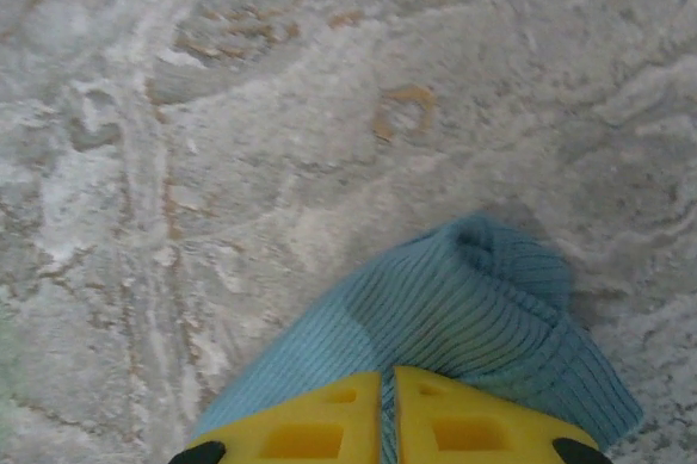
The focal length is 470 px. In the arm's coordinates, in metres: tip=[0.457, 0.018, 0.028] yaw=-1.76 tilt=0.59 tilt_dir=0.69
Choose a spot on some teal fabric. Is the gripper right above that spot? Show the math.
Teal fabric: at (466, 303)
Going straight down, the gripper lands at: (410, 371)
Offset right in the picture: about 0.015 m
Offset up in the picture: about 0.020 m
Picture right, in the arm's axes = (cos(yaw), sin(yaw)) = (cos(-1.76), sin(-1.76)) = (-0.188, -0.982)
Picture up, in the arm's axes = (-sin(yaw), cos(yaw)) = (0.982, -0.188)
Move = offset right * picture right + offset up * picture up = 0.015 * (-0.188, -0.982) + 0.020 * (0.982, -0.188) = (0.017, -0.018) m
Target = tip + move = (0.457, 0.018) + (0.017, -0.018) = (0.474, 0.000) m
Distance to move = sqrt(0.017^2 + (-0.018)^2) = 0.025 m
Lined up (within 0.02 m)? 0.025 >= 0.02, so no
